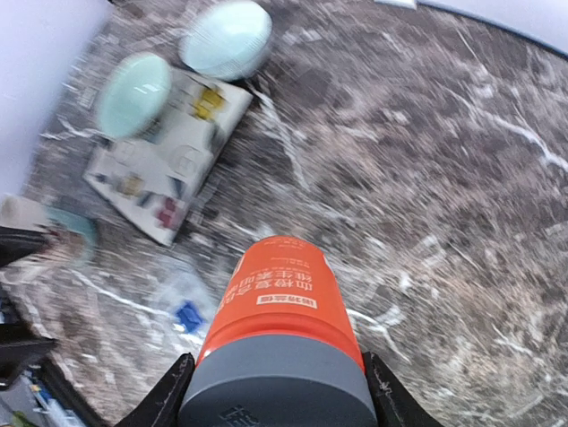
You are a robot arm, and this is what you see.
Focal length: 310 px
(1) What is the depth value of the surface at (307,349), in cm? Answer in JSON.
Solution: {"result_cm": 6.8}
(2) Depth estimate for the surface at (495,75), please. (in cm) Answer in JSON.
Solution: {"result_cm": 26.5}
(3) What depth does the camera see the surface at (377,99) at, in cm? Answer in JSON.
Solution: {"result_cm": 30.2}
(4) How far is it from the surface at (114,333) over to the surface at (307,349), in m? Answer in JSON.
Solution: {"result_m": 0.393}
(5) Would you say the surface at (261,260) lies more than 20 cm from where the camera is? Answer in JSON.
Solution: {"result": false}
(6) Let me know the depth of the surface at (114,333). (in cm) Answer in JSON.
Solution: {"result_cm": 35.3}
